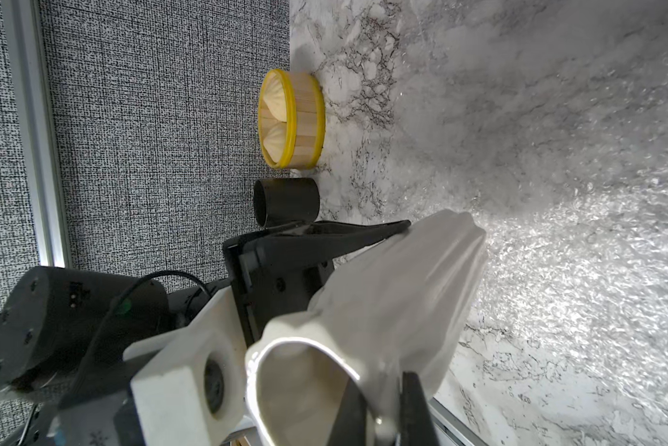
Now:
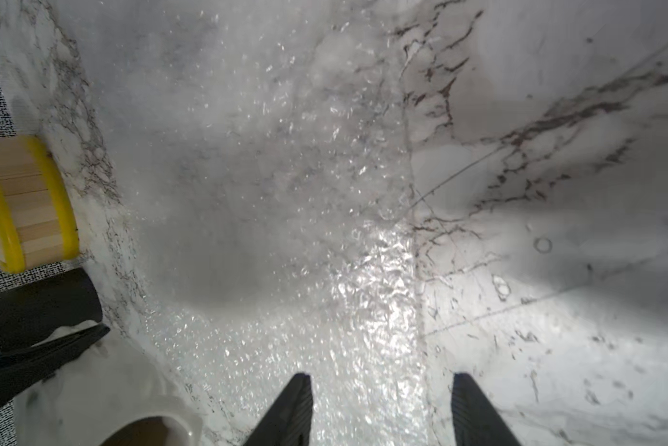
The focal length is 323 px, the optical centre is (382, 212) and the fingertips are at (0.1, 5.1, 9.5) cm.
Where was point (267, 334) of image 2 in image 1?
[522, 238]
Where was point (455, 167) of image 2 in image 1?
out of view
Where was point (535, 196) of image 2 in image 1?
out of view
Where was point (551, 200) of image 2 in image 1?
out of view
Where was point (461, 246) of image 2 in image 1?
out of view
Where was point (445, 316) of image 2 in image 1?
out of view
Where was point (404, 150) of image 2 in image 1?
out of view
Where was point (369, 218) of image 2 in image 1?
out of view
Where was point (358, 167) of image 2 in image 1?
out of view
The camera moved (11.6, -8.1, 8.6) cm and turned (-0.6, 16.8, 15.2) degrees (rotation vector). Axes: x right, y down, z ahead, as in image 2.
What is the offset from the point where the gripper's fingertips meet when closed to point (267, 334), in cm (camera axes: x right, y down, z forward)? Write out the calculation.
In image 1: (522, 238)
Lens distortion: small
Corrected for the turn = (522, 238) rotated by (0.6, -16.8, -15.2) degrees = (422, 210)
Parallax in x = 422 - 267 = 155 px
Pixels from centre = 422 - 382 = 40 px
Depth = (focal length · move right - pixels from centre · move ahead) / parallax = (323 · 11.6 - 40 · 8.6) / 155 = (3746.8 - 344) / 155 = 3402.8 / 155 = 22.0 cm
Right of the camera ≈ -7.9 cm
Down from the camera ≈ 7.7 cm
From the fingertips = (right, down, depth) - fingertips = (-7.9, 7.7, 22.0) - (0.1, 5.1, 9.5) = (-8.0, 2.6, 12.5) cm
Would the fingertips close on that exact spot? no
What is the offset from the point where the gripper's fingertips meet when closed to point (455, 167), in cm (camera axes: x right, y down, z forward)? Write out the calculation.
In image 1: out of view, so can't triangulate
Estimated depth ≈ 12.2 cm
Right of the camera = (x - centre x) · depth / focal length = (455 - 382) · 12.2 / 323 = 2.8 cm
Down from the camera = (y - centre y) · depth / focal length = (167 - 212) · 12.2 / 323 = -1.7 cm
From the fingertips = (right, down, depth) - fingertips = (2.8, -1.7, 12.2) - (0.1, 5.1, 9.5) = (2.7, -6.8, 2.7) cm
Would the fingertips close on that exact spot? no
